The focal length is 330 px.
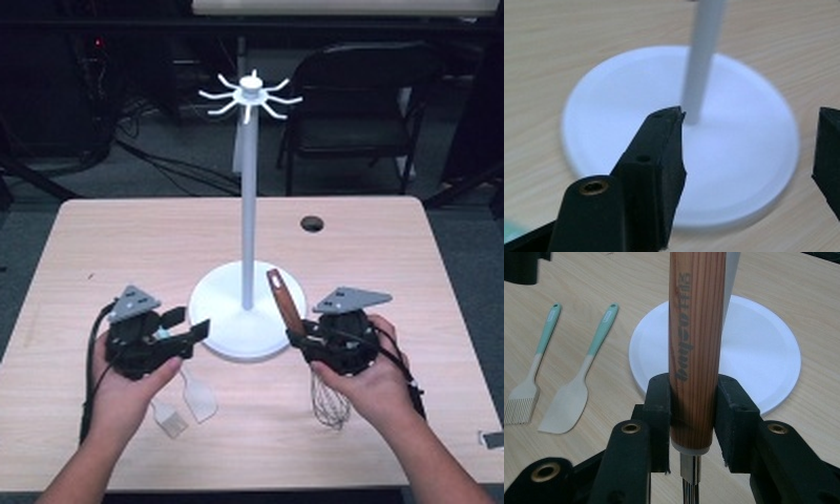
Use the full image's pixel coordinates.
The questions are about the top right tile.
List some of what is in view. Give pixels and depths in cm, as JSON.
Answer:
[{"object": "pole", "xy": [706, 37], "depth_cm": 23.0}]

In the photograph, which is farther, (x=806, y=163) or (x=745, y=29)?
(x=745, y=29)

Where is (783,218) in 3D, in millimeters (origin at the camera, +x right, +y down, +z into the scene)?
(90, 74, 252)

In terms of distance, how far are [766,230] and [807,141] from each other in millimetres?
110

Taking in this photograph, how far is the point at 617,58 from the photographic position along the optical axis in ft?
1.13

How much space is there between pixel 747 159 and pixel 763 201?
0.04 m

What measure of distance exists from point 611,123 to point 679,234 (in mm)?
111

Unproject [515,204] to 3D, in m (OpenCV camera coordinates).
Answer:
(-0.107, 0.055, 0.248)

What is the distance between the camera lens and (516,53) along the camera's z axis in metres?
0.35

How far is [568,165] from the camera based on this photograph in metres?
0.27

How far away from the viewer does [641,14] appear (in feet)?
1.39

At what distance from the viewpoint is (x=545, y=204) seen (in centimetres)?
24.9

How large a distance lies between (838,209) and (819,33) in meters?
0.42

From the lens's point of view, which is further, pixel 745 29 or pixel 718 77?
pixel 745 29

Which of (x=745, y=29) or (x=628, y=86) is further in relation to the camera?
(x=745, y=29)

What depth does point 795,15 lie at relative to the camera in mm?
469

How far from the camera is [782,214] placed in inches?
9.96

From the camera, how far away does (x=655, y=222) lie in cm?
8.2
